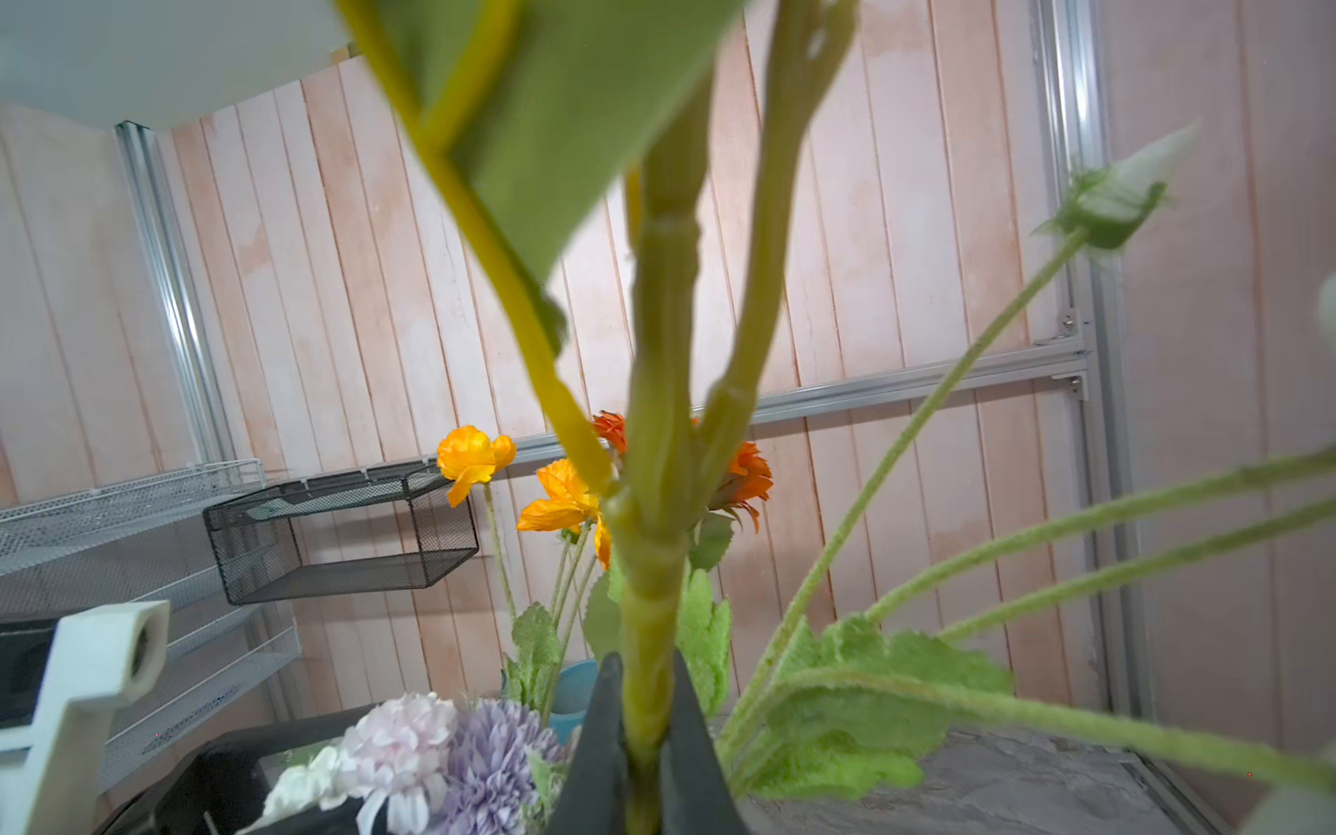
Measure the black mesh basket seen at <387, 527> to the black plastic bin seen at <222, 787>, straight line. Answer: 571 millimetres
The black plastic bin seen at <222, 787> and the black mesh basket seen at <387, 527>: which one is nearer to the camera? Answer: The black plastic bin
